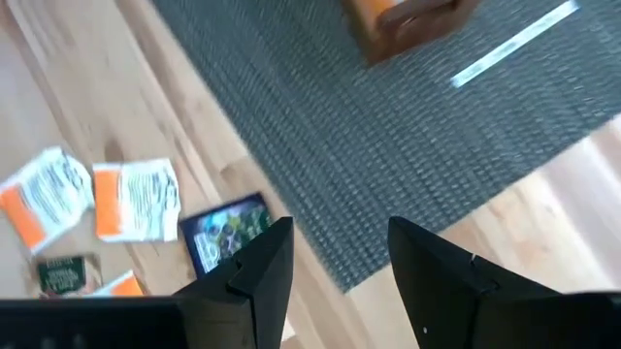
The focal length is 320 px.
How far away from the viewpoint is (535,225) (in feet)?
0.755

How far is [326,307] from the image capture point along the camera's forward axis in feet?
0.798

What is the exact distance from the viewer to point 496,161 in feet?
0.770

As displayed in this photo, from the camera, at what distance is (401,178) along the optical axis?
242 millimetres

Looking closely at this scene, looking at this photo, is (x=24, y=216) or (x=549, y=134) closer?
(x=549, y=134)

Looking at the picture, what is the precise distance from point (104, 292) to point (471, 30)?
0.363 meters

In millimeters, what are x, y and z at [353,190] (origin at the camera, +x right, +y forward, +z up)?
(30, 245, -12)

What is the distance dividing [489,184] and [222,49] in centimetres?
23.8

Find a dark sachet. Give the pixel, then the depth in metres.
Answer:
(230,231), 0.250 metres

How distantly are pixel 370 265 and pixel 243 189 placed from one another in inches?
4.58

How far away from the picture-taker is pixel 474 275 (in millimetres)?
64

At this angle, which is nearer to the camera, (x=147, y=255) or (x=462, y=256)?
(x=462, y=256)

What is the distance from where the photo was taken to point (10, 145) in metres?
0.278

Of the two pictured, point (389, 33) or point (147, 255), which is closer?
point (389, 33)

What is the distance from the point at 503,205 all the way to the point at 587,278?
0.254ft

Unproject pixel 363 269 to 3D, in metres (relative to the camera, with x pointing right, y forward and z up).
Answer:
(0.037, 0.242, -0.073)

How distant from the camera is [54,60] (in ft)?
0.911

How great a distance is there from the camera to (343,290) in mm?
243
